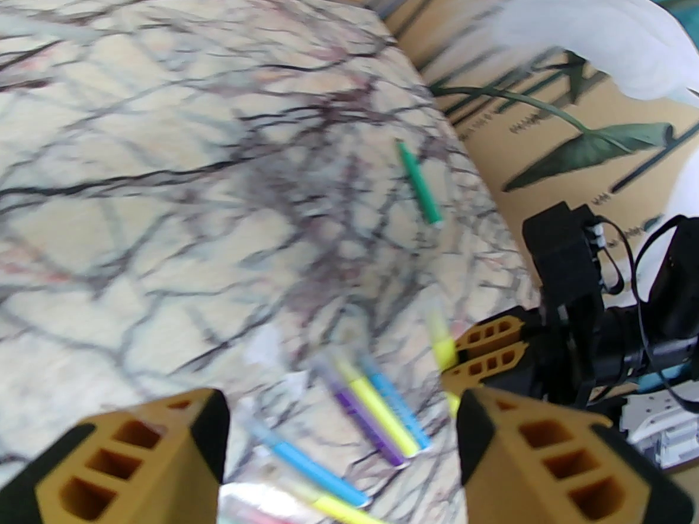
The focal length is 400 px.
With fake shallow focus locked on the nearest part of the scene, which of the yellow pen at (353, 378) or the green pen at (433, 216) would look softer?

the green pen

Would the camera flash's light be weaker by the time it reached the yellow pen at (353, 378) than at the green pen at (433, 216)?

no

